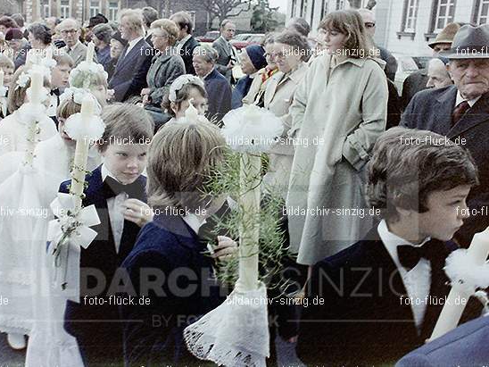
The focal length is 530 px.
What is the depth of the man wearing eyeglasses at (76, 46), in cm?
286.2
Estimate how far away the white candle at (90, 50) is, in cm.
180.3
